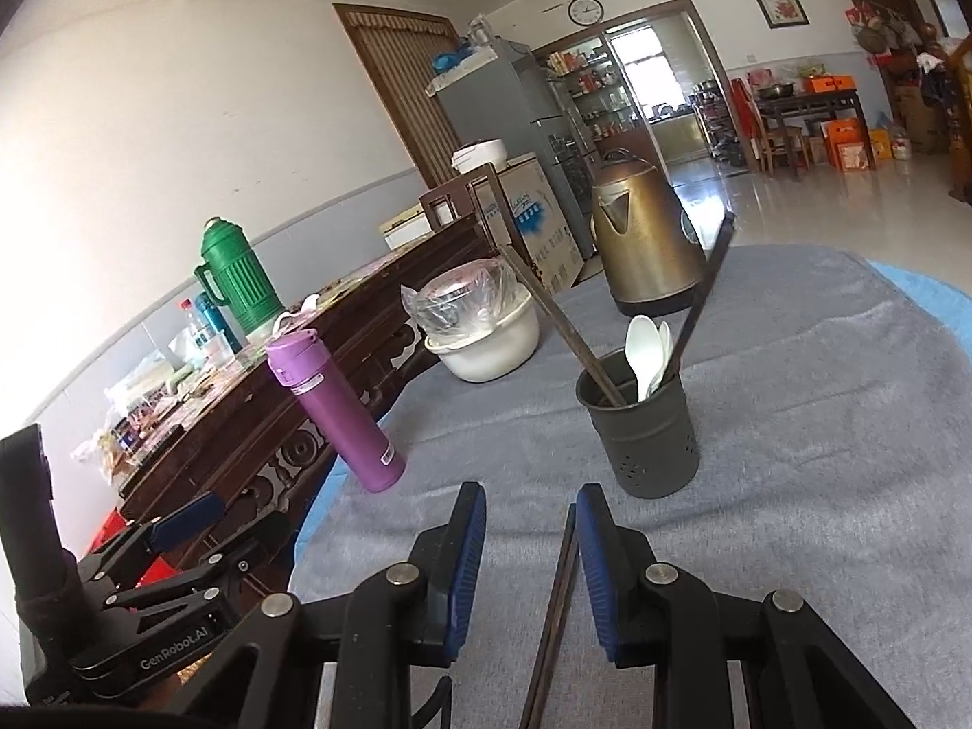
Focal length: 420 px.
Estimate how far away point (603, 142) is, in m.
3.88
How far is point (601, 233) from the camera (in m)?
0.56
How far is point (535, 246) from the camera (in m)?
2.18
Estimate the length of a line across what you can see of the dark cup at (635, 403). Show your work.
True size ≈ 12.2 cm
Edge pixels: (611, 353), (677, 489)
Size in pixels = sqrt((677 - 611)^2 + (489 - 353)^2) = 151 px
